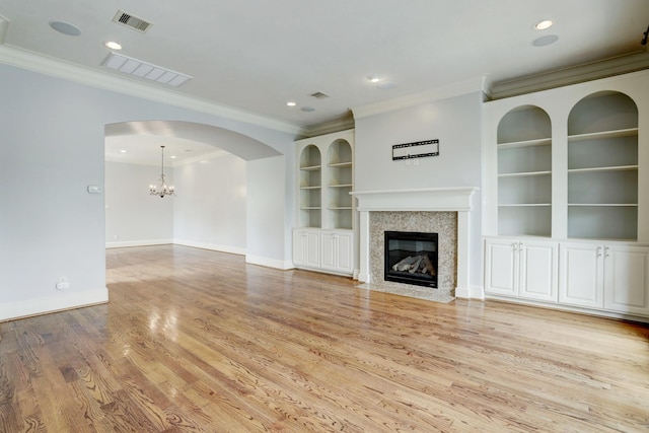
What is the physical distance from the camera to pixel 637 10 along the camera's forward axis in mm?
2896

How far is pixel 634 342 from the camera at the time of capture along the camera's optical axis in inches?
117

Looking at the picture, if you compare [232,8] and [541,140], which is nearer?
[232,8]

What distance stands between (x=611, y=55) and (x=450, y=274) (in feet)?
10.8

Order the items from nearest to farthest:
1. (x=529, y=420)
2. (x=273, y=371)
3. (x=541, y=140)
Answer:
(x=529, y=420), (x=273, y=371), (x=541, y=140)

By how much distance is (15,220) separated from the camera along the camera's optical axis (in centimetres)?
362

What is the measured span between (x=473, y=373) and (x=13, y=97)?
5444 mm

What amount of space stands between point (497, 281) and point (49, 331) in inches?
209

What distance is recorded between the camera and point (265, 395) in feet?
6.93

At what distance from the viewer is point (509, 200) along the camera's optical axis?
15.0ft

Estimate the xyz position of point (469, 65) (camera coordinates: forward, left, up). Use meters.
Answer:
(3.93, -1.79, 1.87)

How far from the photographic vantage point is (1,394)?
2131 mm

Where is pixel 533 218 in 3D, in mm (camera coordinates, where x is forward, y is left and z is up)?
(4453, -2942, -28)

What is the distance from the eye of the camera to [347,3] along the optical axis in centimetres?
275

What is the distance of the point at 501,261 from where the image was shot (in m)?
4.26

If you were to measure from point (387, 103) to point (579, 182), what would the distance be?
2852 mm

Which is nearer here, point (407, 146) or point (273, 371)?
point (273, 371)

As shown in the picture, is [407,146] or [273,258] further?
[273,258]

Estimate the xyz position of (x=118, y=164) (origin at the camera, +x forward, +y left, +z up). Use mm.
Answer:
(10672, 6947, 1741)

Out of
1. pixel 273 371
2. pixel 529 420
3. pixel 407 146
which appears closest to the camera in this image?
pixel 529 420

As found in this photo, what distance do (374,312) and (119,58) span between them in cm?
427

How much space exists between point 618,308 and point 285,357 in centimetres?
371

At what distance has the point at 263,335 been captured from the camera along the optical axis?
3.15m
